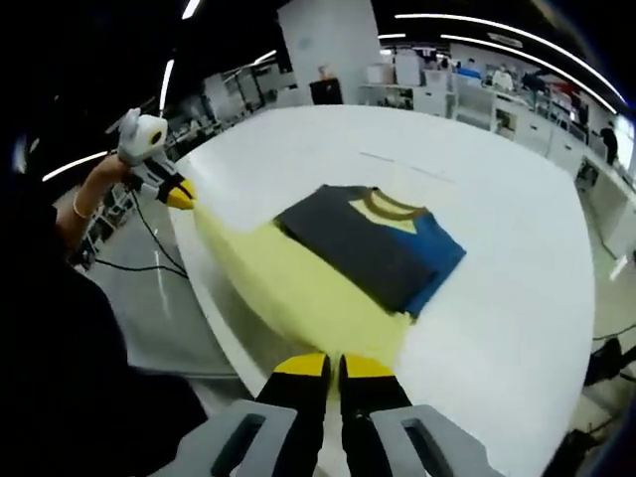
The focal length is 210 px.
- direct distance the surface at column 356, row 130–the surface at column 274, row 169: 14.6 in.
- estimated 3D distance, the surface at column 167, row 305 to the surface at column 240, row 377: 7.1 in.
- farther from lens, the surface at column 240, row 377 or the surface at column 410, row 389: The surface at column 240, row 377.
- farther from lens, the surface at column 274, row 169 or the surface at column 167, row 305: The surface at column 274, row 169.
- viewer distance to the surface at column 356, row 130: 28.5 in.
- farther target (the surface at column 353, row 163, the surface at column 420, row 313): The surface at column 353, row 163.
